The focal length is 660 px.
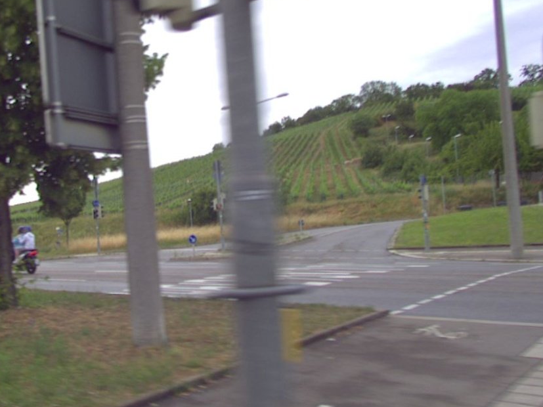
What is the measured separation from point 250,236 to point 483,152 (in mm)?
70150

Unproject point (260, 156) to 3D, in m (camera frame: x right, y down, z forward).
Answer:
(-0.04, -0.16, 2.36)

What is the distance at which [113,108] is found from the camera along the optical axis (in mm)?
7799

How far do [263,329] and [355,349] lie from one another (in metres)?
1.28

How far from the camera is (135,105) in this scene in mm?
7630

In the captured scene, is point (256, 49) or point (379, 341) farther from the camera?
point (379, 341)

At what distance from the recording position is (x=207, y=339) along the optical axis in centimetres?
770

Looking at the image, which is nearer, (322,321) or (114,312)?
(322,321)

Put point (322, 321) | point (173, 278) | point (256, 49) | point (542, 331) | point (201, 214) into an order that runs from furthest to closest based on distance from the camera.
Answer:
point (201, 214), point (173, 278), point (322, 321), point (542, 331), point (256, 49)

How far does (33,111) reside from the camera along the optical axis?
9.78 meters

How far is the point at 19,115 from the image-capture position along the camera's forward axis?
9414 millimetres

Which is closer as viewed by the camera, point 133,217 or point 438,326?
point 133,217

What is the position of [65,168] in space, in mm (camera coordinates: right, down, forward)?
(-3167, -546, 9816)

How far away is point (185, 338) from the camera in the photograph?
772 centimetres

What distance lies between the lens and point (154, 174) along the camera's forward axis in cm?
779

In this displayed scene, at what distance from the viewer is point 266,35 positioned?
2.35 meters

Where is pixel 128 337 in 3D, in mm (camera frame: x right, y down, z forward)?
(-1732, 1578, 7768)

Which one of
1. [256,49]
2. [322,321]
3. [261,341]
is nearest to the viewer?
[256,49]

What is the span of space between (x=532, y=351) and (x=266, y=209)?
557 centimetres

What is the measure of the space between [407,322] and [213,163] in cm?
2598

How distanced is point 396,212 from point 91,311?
198 ft

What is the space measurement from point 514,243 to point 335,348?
23.1m

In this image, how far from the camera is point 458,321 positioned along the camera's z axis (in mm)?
8838
